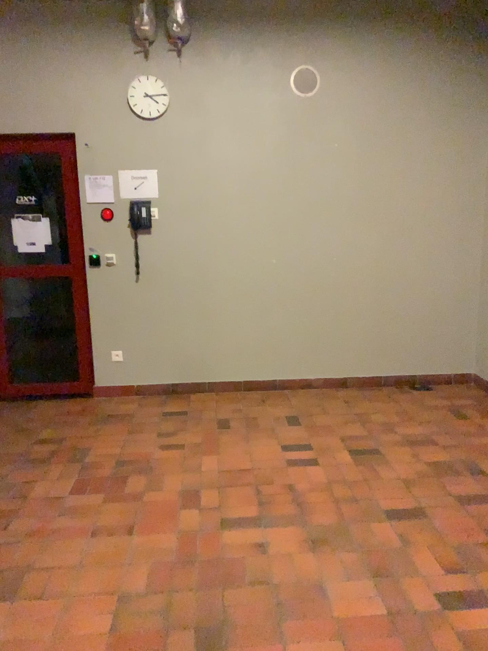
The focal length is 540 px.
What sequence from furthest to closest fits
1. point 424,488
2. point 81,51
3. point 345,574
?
1. point 81,51
2. point 424,488
3. point 345,574

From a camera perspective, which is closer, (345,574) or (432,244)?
(345,574)

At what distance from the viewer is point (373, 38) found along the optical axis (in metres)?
4.12

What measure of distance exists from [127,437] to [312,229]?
2160 mm

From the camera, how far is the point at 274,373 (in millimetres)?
4613

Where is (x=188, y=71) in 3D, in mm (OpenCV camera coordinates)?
(-415, -1868, 4090)

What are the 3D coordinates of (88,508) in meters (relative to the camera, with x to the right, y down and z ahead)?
(-0.78, 0.97, 2.76)

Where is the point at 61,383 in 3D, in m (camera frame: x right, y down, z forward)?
(-1.54, 0.56, 4.58)

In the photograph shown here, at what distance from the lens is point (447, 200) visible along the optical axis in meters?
4.39

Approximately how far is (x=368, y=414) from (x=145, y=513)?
6.27 feet

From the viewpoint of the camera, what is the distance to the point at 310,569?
2258 mm

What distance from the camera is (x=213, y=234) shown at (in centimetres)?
434

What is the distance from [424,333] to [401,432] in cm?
126

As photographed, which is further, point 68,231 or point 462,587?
point 68,231

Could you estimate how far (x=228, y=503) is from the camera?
2791 millimetres

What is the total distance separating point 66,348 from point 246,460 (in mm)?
2116

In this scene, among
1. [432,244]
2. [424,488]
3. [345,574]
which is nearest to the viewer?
[345,574]

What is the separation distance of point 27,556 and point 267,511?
1.12 metres

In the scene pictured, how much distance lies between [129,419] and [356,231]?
7.57 ft

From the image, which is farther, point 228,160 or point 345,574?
point 228,160

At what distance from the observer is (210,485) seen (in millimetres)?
2982

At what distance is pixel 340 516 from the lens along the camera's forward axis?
2.65 meters

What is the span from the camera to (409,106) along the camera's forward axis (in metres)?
4.23
